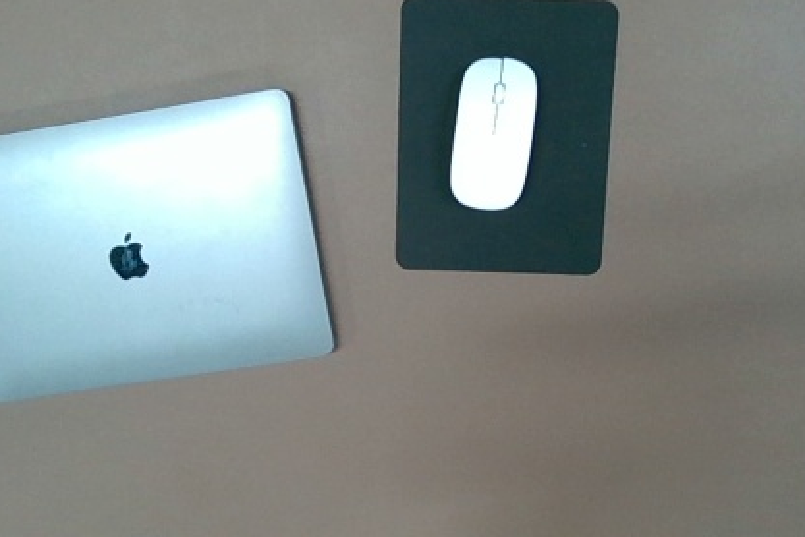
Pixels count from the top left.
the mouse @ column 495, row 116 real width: 2.3 inches
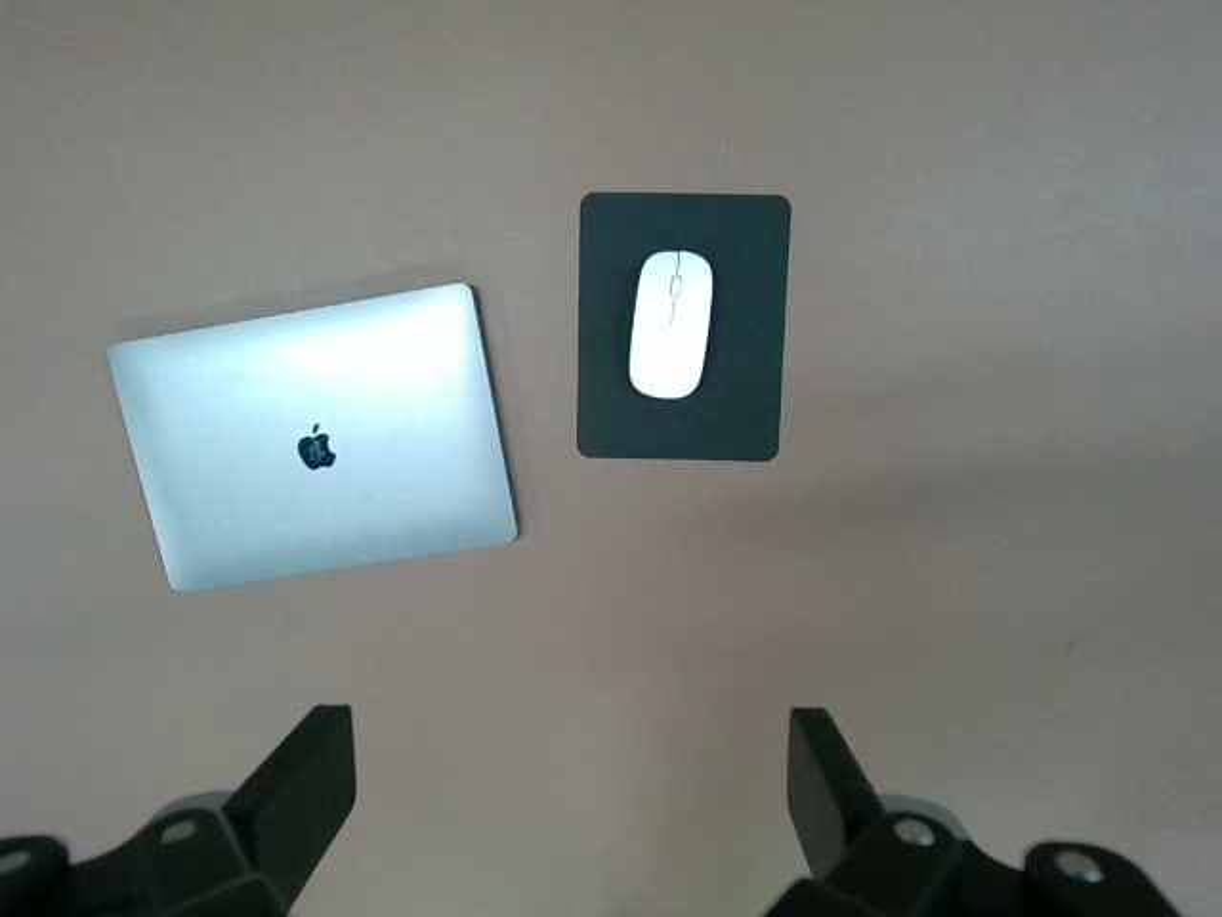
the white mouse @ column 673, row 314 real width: 2.2 inches
